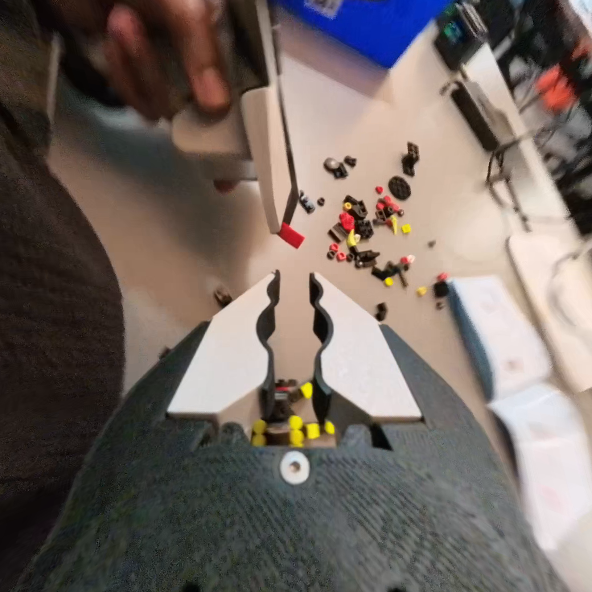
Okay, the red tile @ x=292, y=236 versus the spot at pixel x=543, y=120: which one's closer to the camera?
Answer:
the red tile @ x=292, y=236
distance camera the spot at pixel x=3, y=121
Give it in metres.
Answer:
0.13 metres
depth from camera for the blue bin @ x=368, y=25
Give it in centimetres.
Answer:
32 centimetres
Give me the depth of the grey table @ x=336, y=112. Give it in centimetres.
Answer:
30 centimetres
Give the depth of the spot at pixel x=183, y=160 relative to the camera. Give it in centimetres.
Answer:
20 centimetres
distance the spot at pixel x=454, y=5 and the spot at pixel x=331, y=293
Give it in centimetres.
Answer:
70 centimetres
